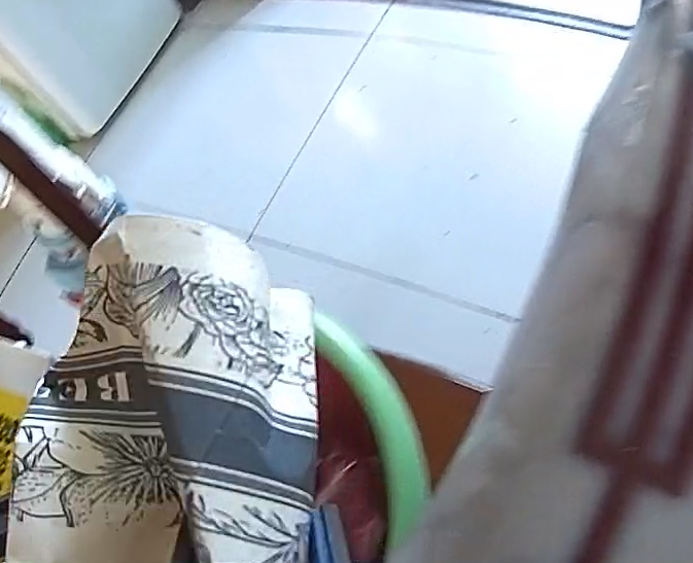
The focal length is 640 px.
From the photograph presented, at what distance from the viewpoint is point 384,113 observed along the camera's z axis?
1.299m

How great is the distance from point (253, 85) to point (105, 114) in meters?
0.417

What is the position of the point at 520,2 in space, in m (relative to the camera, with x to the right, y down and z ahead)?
(0.424, -0.666, 1.366)

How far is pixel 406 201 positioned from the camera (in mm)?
1176

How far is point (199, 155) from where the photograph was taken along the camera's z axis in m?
1.388

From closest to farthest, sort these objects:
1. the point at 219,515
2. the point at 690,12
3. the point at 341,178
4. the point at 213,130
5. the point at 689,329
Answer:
the point at 219,515, the point at 689,329, the point at 690,12, the point at 341,178, the point at 213,130

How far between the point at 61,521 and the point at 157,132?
58.18 inches

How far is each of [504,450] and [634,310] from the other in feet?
0.225

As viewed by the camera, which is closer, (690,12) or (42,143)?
(690,12)

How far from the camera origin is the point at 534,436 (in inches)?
7.90

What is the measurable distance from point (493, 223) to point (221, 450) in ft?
3.430

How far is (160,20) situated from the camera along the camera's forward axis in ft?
5.264

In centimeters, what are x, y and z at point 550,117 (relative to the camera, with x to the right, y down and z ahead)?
(40.6, -32.9, 118.6)

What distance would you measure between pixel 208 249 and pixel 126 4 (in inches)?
64.03

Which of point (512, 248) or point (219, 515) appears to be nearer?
point (219, 515)

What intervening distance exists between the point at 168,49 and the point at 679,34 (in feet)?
5.260

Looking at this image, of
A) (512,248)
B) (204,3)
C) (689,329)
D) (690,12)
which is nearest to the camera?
(689,329)

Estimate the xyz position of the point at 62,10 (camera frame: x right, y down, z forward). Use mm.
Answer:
(-650, -673, 1316)

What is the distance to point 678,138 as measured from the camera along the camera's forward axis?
0.238 m

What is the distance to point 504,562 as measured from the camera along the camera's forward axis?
0.183 meters

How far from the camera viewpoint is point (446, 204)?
1149 millimetres

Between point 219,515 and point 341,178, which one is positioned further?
point 341,178

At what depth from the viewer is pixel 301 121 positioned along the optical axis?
1.354 m
